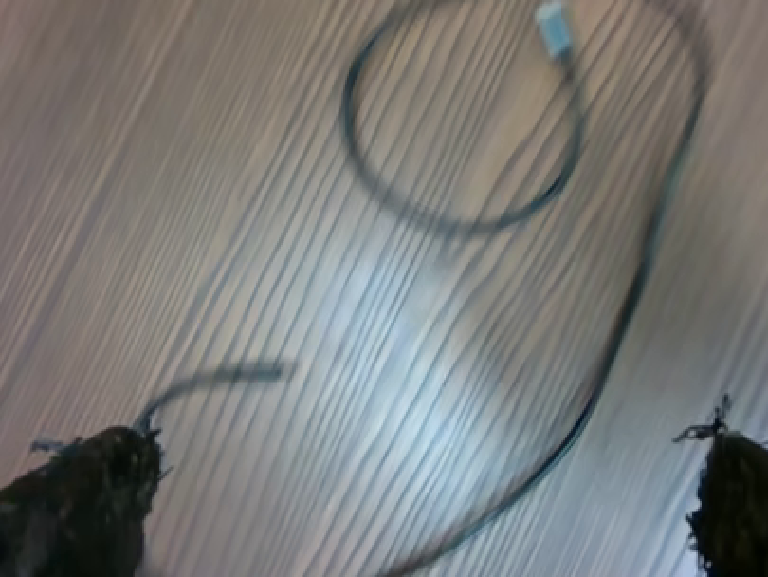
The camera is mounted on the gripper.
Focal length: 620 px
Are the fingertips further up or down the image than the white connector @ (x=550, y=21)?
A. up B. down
B
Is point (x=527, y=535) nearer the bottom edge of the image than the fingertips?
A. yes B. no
A
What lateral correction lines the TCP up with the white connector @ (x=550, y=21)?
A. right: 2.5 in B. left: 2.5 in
A
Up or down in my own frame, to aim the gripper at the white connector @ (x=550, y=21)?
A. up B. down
A
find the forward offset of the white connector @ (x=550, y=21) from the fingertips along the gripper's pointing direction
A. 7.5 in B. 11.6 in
B
